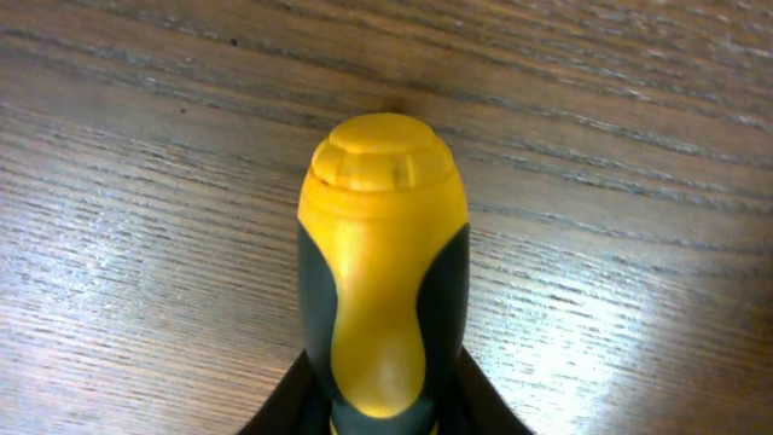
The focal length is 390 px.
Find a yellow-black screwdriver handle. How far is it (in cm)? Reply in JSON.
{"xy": [382, 209], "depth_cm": 6.0}
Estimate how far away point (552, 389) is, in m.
0.103
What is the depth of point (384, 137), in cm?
6.3
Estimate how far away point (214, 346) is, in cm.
9.7
